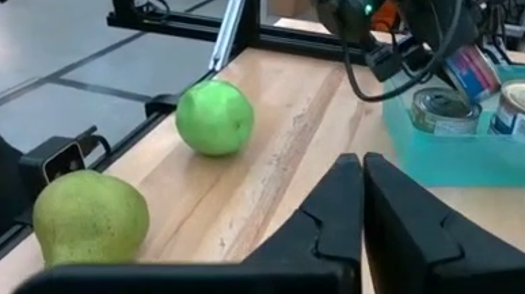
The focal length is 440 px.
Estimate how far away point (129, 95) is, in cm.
221.8
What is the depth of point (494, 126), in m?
0.49
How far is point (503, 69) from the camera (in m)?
0.60
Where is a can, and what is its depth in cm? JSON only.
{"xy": [444, 115], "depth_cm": 46.8}
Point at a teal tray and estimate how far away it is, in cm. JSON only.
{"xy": [480, 160], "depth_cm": 45.4}
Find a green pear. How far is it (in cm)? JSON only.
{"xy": [91, 218], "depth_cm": 30.7}
